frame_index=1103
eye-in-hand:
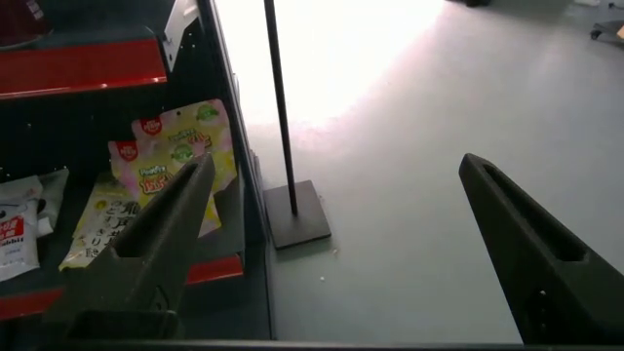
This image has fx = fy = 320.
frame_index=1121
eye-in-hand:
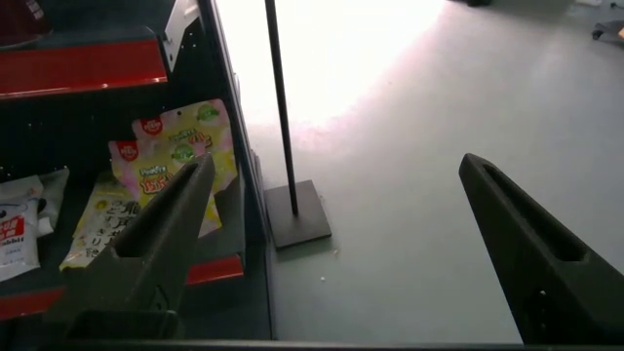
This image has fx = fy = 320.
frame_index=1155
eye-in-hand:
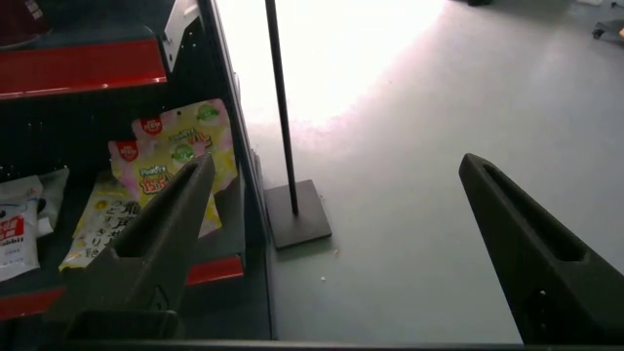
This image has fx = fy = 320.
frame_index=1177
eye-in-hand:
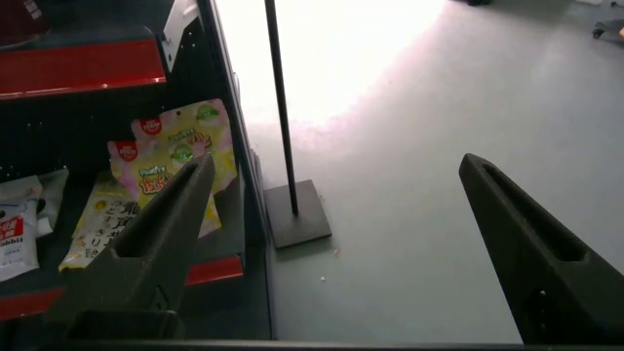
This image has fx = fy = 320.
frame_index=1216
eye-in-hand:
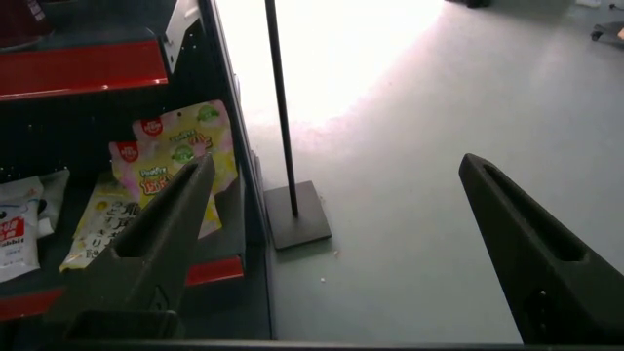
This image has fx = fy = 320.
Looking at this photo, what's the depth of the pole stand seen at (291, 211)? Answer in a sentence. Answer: The camera is separated from the pole stand seen at (291, 211) by 4.2 feet.
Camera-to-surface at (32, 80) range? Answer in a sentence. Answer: Looking through the camera, the surface at (32, 80) is about 1.0 feet away.
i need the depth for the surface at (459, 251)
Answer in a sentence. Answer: The estimated depth of the surface at (459, 251) from the camera is 4.0 feet.
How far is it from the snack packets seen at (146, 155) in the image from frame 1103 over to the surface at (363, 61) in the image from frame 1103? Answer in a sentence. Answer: A straight line from the snack packets seen at (146, 155) in the image from frame 1103 to the surface at (363, 61) in the image from frame 1103 would be 5.9 feet long.
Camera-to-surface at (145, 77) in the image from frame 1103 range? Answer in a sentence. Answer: The surface at (145, 77) in the image from frame 1103 is at a depth of 1.0 feet.
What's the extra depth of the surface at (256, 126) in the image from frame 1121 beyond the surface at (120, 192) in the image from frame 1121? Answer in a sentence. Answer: From the viewpoint, the surface at (256, 126) in the image from frame 1121 is farther than the surface at (120, 192) in the image from frame 1121 by approximately 3.3 feet.
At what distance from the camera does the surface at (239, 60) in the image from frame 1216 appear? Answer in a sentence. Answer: The photo places the surface at (239, 60) in the image from frame 1216 at a depth of 6.7 feet.
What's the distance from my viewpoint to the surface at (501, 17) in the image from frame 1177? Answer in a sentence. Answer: The surface at (501, 17) in the image from frame 1177 lies at roughly 8.4 feet from the camera.
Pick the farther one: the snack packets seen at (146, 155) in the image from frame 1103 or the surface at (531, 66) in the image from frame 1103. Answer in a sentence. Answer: Between the snack packets seen at (146, 155) in the image from frame 1103 and the surface at (531, 66) in the image from frame 1103, the object deeper in the scene is the surface at (531, 66) in the image from frame 1103.
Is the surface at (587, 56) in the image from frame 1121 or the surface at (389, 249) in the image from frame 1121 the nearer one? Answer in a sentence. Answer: Of the surface at (587, 56) in the image from frame 1121 and the surface at (389, 249) in the image from frame 1121, the one in front from the camera's view is the surface at (389, 249) in the image from frame 1121.
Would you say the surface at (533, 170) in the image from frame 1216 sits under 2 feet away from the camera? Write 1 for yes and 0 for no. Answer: 0
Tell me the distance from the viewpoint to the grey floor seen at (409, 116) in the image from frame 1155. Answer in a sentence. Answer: By my estimate, the grey floor seen at (409, 116) in the image from frame 1155 is 5.8 feet from the camera.
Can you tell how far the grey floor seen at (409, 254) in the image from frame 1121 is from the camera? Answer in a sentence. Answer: The camera sees the grey floor seen at (409, 254) in the image from frame 1121 at a depth of 4.0 feet.
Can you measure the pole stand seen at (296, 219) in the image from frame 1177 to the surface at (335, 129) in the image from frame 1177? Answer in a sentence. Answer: The estimated distance from the surface at (335, 129) in the image from frame 1177 to the pole stand seen at (296, 219) in the image from frame 1177 is 2.0 feet.
